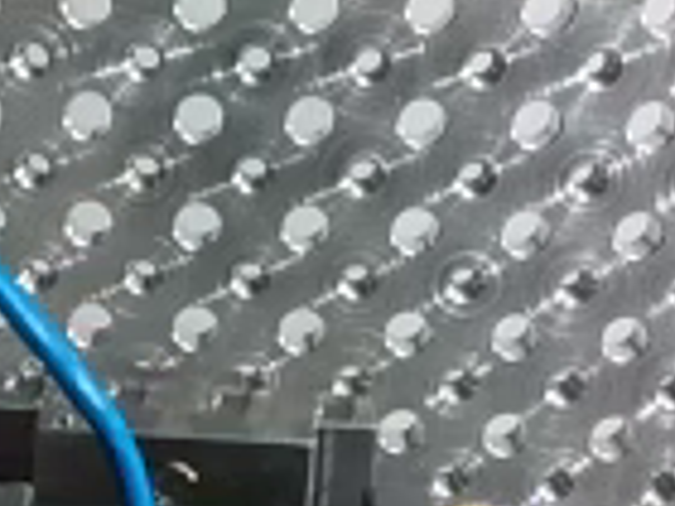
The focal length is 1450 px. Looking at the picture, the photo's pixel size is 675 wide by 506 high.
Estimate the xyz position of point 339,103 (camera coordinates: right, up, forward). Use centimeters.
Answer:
(0.0, 2.7, 26.3)

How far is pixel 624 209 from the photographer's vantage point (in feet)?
0.90

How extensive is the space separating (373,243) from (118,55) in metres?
0.06

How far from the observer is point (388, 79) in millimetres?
263

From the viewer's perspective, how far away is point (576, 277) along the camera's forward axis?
27.9 cm

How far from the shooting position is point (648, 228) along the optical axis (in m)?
0.28

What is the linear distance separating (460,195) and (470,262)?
1.3 cm

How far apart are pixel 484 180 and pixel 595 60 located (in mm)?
28

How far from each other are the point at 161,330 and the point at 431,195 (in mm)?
56

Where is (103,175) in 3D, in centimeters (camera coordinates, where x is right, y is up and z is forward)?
(-4.3, 1.4, 26.4)

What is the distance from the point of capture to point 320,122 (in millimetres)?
264

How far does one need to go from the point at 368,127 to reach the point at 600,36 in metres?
0.04

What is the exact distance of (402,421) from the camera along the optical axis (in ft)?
0.93

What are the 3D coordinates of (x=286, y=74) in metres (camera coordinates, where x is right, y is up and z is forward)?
(-0.009, 0.032, 0.261)

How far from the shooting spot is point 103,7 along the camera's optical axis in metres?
0.26

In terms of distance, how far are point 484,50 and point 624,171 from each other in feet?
0.11

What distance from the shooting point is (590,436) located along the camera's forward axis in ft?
0.94

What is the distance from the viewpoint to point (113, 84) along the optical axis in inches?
10.22
